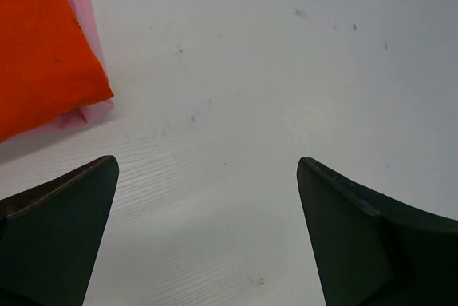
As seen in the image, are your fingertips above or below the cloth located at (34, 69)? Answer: Below.
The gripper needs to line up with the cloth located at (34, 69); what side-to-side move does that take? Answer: 0.141 m to the left.
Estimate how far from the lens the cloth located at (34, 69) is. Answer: 0.245 m.
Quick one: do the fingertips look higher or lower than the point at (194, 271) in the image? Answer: Higher.
